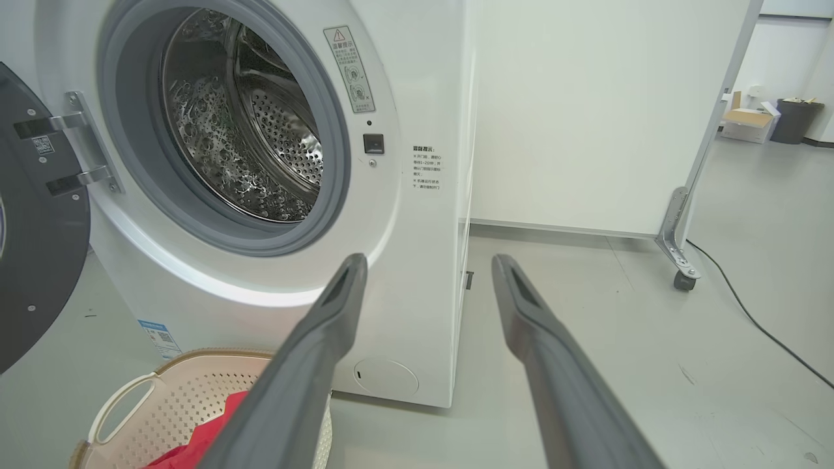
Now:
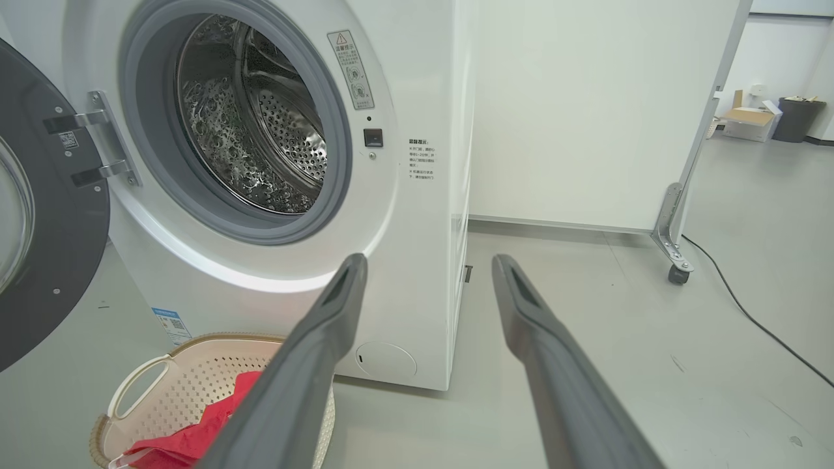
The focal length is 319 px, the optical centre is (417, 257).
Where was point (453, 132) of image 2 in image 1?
[461, 138]
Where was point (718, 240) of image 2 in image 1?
[722, 244]
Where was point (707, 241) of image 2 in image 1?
[711, 246]
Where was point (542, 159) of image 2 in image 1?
[545, 162]
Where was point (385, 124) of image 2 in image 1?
[387, 129]
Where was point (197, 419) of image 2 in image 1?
[186, 439]
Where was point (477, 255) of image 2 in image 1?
[477, 259]
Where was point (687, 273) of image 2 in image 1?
[693, 280]
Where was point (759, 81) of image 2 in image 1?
[757, 82]
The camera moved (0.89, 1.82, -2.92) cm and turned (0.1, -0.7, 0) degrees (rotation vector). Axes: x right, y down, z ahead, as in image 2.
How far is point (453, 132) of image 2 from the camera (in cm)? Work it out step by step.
Same point in image 1: (461, 138)
Lens distortion: small
With the camera's turn undone = (461, 138) rotated by (-0.1, 0.7, 0) degrees = (465, 138)
Shift in x = 465 - 453 = 12 px
Pixels from centre = 465 - 417 = 48 px
Depth = (focal length · move right - pixels from centre · move ahead) / shift = (319 · 0.89 - 48 · (-2.92)) / 12 = (283.91 - (-140.16)) / 12 = 424.07 / 12 = 35.3 cm
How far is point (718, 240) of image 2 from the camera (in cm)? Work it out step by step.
Same point in image 1: (722, 244)
Lens distortion: too large to triangulate
Depth by eye ≈ 103.3 cm
